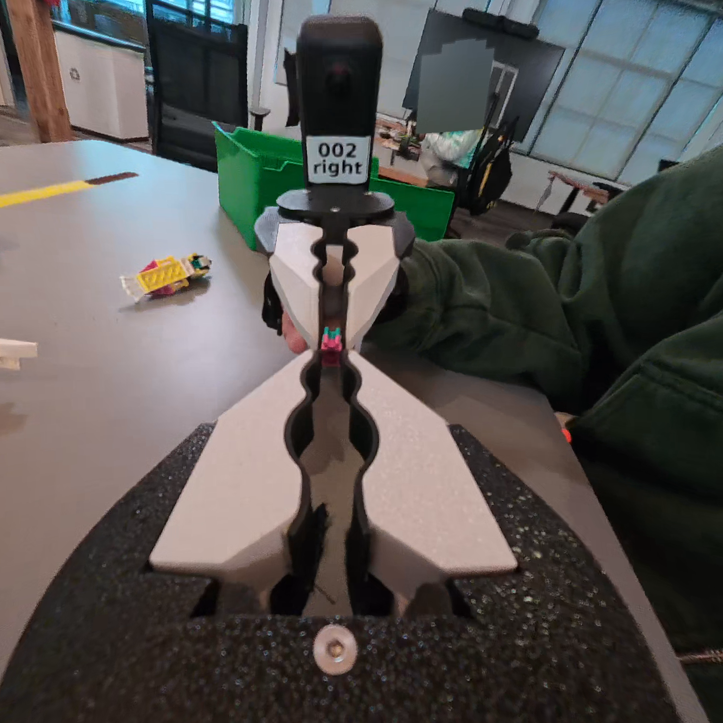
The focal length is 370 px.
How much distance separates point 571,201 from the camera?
14.477 ft

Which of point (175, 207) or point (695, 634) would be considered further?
point (175, 207)

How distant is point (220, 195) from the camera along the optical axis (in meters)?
0.56

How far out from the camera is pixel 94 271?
32.4 cm

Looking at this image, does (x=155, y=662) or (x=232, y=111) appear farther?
(x=232, y=111)

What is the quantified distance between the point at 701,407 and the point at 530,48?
19.084 feet

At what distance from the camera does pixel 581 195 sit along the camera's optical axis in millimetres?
4898

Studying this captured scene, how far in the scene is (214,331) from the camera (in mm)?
298

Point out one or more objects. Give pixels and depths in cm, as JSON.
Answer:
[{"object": "green bin", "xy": [252, 181], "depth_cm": 41.9}, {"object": "grey desk", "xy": [88, 378], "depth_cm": 21.9}, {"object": "yellow lego chunk", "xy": [168, 276], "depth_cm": 32.0}]

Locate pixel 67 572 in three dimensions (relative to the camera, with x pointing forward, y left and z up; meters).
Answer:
(0.055, 0.049, -0.035)

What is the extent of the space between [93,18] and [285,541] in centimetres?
611.2

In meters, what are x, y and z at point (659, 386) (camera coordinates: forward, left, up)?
(0.246, -0.180, -0.017)

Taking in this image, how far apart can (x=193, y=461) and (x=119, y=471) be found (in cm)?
13.1

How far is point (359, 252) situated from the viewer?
0.19 m

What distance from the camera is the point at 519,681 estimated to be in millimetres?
46

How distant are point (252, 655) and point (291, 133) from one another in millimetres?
2169

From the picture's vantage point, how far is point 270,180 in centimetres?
41.3

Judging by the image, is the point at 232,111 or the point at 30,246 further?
the point at 232,111
